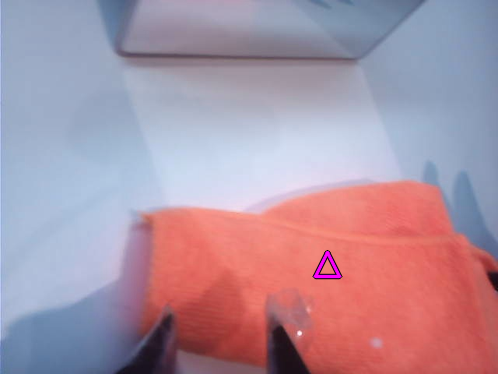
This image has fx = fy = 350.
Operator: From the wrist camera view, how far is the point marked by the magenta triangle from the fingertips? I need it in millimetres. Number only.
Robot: 79
